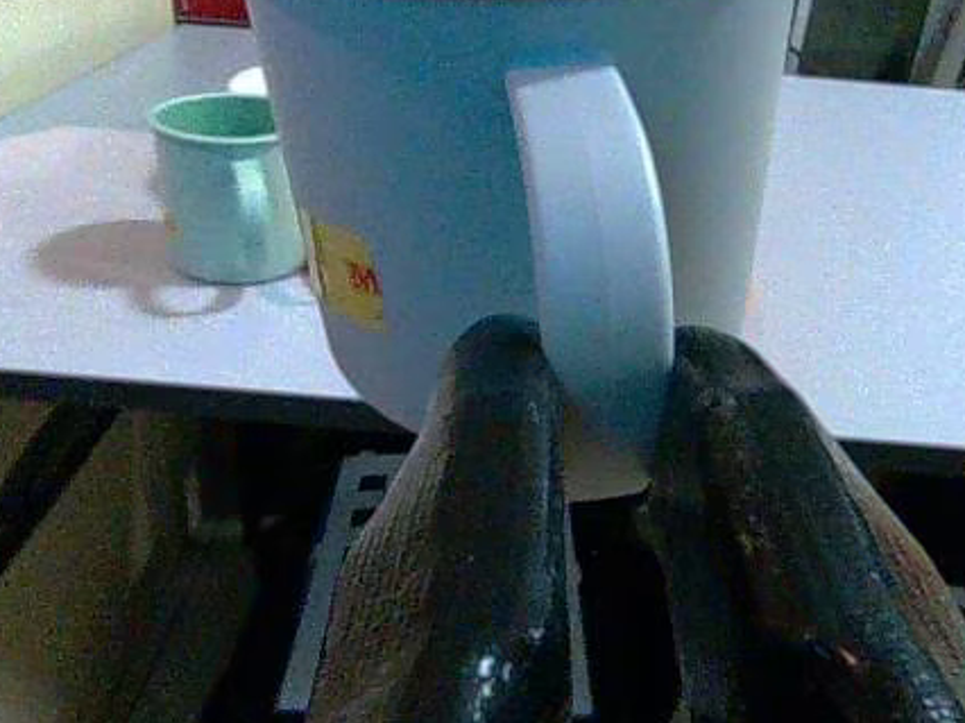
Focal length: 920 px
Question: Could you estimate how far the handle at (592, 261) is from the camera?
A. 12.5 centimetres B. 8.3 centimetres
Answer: B

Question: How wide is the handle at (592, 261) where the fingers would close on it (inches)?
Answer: 0.5 inches

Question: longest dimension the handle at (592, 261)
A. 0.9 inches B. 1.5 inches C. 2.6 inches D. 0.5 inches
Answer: B

